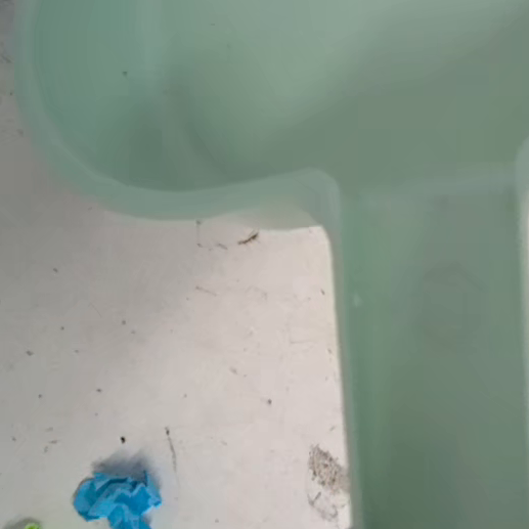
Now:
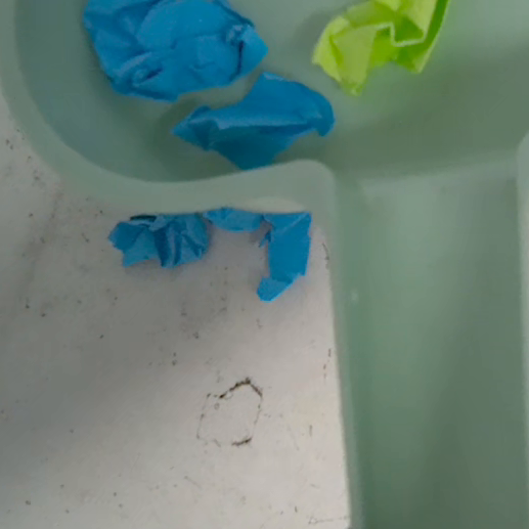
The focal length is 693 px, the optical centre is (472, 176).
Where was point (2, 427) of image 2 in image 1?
out of view
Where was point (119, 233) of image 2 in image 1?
hidden
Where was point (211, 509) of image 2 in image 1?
[232, 312]
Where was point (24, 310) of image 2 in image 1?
out of view
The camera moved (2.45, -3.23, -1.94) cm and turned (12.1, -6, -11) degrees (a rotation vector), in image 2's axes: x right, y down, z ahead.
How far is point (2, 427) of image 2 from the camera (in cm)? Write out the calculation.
In image 1: out of view, so can't triangulate
Depth ≈ 23.8 cm
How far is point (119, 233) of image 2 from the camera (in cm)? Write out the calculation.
In image 1: hidden, so can't triangulate
Depth ≈ 24.1 cm
